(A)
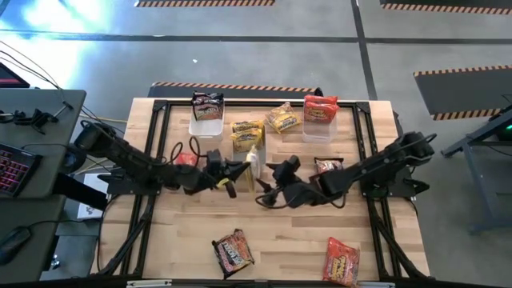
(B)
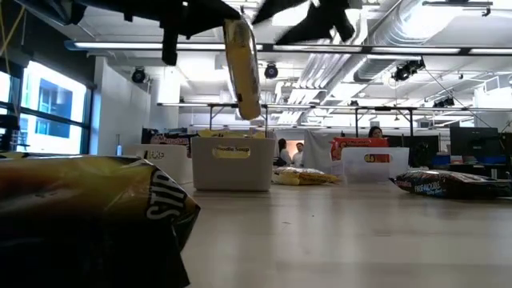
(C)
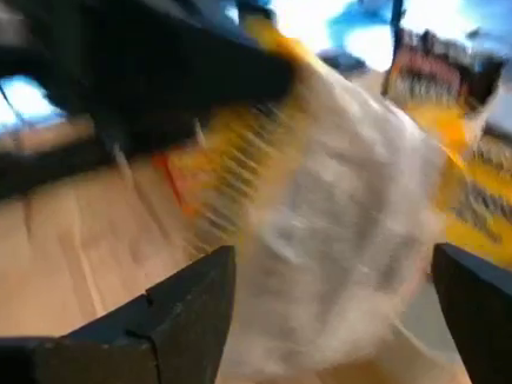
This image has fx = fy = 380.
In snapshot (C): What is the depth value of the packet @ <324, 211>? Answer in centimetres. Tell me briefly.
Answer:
The packet @ <324, 211> sits about 13.1 centimeters away.
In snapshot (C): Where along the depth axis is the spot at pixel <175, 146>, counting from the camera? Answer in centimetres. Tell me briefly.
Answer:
I'd say 54.0 centimeters.
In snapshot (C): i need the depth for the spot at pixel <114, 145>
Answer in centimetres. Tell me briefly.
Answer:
Close to 53.8 centimeters.
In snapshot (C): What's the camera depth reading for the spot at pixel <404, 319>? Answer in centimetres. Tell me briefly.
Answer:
Approximately 30.9 centimeters.
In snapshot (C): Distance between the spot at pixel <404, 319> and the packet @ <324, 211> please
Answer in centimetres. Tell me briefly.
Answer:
22.9 centimeters
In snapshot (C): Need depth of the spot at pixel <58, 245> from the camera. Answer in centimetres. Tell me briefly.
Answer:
It's about 43.1 centimeters away.
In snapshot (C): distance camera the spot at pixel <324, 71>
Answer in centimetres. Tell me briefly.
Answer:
Somewhere near 11.7 centimeters.
